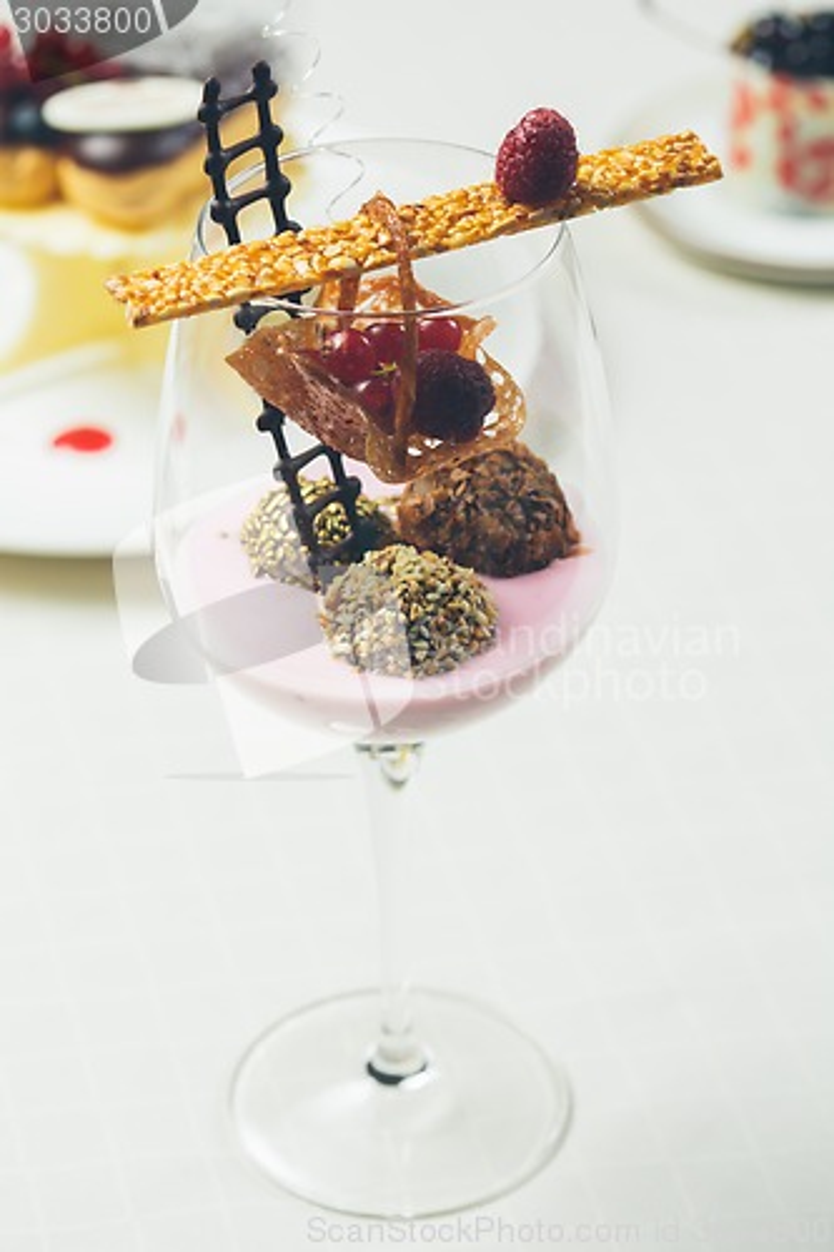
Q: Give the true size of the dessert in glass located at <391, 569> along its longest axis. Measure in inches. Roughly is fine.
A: Maybe 9 inches.
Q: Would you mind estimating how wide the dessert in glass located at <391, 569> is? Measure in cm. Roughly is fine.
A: 9 centimetres or so.
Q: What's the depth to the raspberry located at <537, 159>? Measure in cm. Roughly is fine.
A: 69 centimetres, roughly.
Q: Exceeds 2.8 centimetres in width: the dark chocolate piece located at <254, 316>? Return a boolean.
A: False
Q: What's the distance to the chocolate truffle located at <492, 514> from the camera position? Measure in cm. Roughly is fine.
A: It's 69 centimetres away.
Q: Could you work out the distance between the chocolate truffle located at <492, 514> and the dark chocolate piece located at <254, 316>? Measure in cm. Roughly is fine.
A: 6 centimetres or so.
